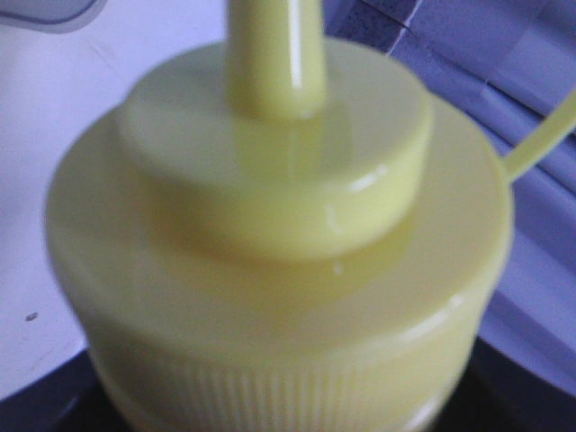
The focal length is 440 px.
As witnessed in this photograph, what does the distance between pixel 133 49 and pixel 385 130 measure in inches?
8.77

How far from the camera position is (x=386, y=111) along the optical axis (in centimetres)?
6.5

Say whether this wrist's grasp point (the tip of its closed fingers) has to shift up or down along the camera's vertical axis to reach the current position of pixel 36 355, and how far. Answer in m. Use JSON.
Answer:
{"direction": "down", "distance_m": 0.096}

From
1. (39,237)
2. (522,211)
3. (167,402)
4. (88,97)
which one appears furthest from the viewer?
(522,211)

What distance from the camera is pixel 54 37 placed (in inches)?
8.13

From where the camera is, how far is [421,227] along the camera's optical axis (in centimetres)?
6.3

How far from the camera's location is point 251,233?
0.058 metres

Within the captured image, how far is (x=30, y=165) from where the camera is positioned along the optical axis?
24.3 centimetres

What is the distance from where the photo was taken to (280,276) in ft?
0.192

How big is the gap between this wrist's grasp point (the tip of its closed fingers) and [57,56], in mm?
181

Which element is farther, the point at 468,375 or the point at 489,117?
the point at 489,117

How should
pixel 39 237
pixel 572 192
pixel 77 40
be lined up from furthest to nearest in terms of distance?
pixel 572 192
pixel 39 237
pixel 77 40

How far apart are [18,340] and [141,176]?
0.356 metres

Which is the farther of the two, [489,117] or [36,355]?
[489,117]

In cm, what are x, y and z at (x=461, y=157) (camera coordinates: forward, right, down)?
(7.1, 2.8, -0.8)

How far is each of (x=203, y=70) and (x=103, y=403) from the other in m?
0.055

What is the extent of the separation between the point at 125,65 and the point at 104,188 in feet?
0.687

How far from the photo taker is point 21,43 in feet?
0.643

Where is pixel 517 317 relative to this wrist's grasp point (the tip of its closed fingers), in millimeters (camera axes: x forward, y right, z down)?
(762, 452, 187)

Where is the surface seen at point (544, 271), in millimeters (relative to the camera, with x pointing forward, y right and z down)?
(853, 493, 125)

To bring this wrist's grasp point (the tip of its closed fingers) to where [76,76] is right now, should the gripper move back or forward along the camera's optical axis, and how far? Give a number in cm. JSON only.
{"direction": "forward", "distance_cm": 11.3}

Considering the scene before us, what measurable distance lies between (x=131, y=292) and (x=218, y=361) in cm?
1.4

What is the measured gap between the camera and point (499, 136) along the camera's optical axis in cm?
82.6

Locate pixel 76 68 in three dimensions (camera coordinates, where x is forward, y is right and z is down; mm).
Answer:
(227, -106, -69)

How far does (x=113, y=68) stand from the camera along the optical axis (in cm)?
24.5

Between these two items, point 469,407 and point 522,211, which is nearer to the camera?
point 469,407
